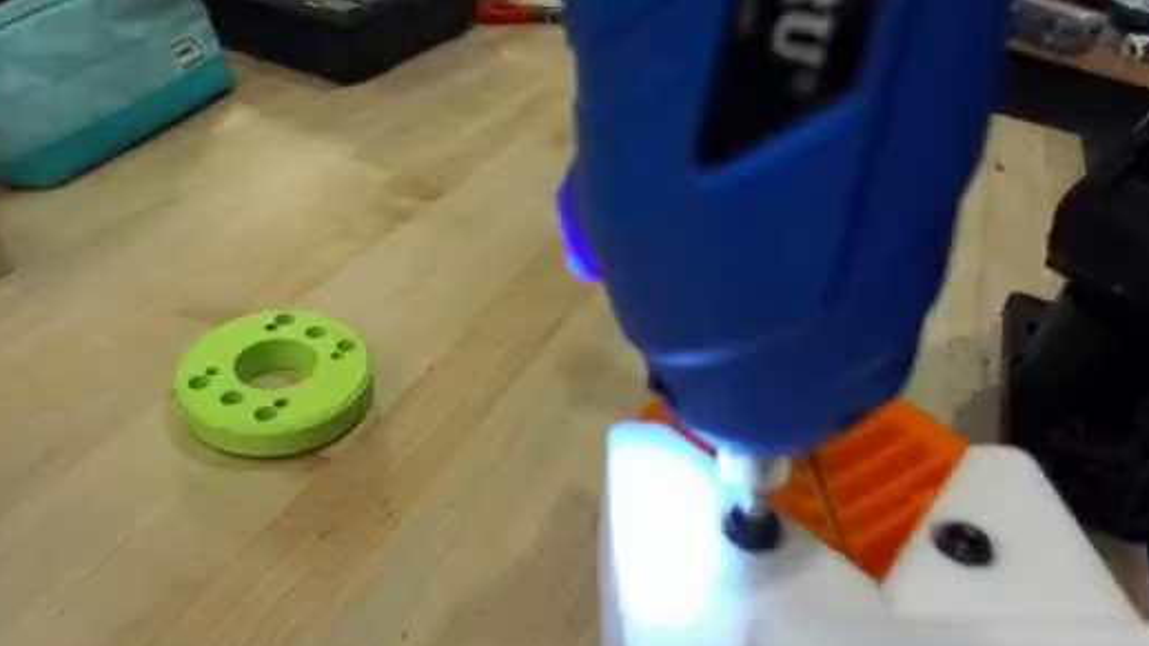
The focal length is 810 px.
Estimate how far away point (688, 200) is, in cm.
8.1
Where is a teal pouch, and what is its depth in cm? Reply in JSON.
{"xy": [74, 69], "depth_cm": 52.7}
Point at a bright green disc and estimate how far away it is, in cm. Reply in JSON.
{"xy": [276, 371], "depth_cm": 40.5}
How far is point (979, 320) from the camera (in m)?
0.533
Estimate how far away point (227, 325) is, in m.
0.402
